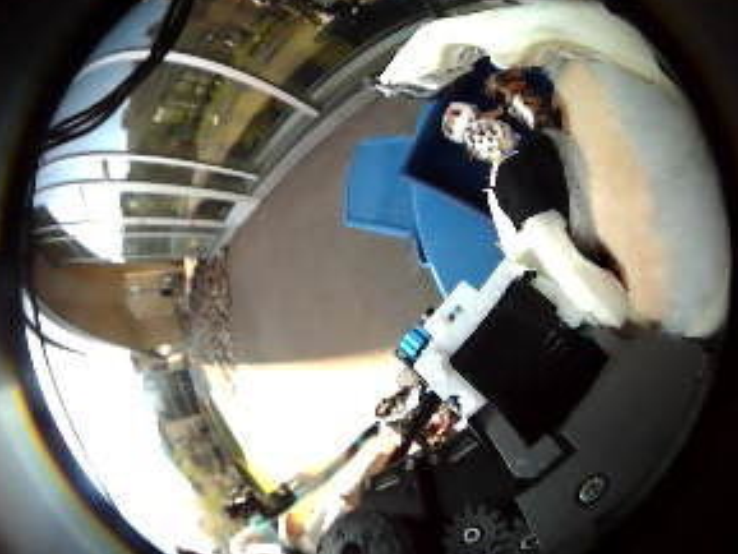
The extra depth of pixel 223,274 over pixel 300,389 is 4 ft.
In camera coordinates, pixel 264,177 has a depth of 6 ft.
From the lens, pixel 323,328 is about 6 ft away.
